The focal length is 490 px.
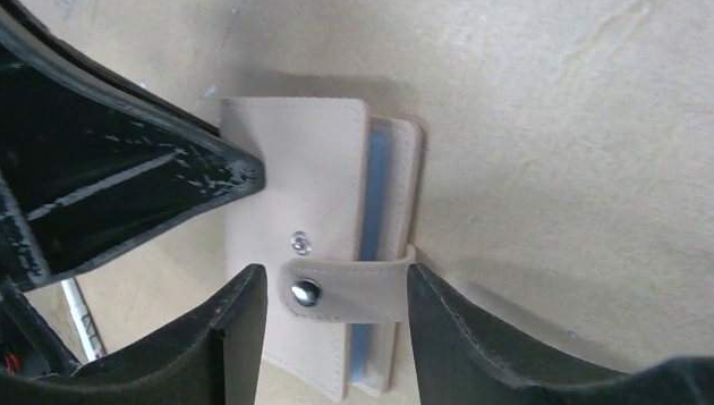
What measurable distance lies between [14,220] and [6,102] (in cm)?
3.2

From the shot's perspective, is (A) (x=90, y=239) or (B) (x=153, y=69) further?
(B) (x=153, y=69)

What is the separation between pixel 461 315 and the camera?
3.92 inches

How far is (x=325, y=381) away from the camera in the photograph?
176 millimetres

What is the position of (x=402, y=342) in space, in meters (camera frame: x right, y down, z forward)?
(0.017, 0.051, 0.179)

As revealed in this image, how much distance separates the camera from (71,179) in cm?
14.6

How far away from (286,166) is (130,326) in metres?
0.192

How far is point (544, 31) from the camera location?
0.443 feet

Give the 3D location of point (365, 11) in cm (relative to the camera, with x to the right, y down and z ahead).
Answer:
(0.3, -6.3, 16.6)

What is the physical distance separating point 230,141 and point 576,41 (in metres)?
0.121

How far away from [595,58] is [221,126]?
0.128m

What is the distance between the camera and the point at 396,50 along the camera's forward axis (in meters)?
0.162

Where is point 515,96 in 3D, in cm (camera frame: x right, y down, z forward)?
(4.5, -3.0, 14.2)

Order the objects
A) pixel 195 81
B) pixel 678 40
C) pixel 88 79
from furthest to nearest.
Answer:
pixel 195 81
pixel 88 79
pixel 678 40

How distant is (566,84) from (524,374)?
9.3 centimetres

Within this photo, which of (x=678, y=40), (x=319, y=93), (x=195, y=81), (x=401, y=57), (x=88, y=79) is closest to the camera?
(x=678, y=40)

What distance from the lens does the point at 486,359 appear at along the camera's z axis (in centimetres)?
7.7

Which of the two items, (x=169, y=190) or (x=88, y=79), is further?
(x=169, y=190)

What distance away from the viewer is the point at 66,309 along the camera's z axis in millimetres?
357

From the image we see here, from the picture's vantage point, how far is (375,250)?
17.2cm

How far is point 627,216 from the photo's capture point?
13.0 cm

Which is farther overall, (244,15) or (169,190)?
(244,15)

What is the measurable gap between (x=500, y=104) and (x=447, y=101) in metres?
0.017
